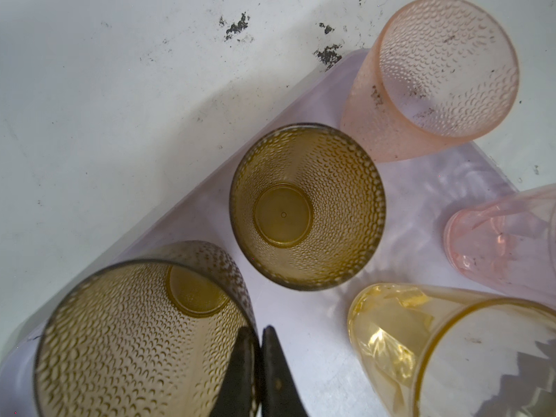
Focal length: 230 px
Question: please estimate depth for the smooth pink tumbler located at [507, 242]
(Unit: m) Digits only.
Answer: 0.149

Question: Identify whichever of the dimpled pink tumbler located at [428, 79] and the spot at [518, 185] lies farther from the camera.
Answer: spot at [518, 185]

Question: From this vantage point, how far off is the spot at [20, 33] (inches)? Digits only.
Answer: 7.0

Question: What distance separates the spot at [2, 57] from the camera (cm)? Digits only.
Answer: 17.3

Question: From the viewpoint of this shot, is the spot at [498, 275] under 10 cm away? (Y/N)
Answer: N

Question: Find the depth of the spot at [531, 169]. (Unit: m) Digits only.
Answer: 0.221

